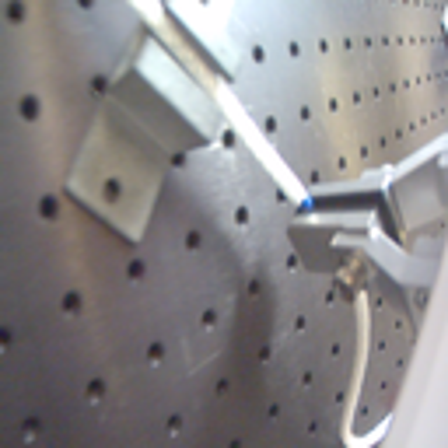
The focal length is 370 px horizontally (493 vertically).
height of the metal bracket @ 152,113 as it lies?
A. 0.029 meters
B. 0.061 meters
A. 0.029 meters
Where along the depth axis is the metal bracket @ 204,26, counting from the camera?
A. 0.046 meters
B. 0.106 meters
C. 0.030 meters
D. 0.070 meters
B. 0.106 meters
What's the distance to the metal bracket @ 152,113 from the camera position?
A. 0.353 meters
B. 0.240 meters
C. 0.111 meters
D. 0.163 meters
C. 0.111 meters
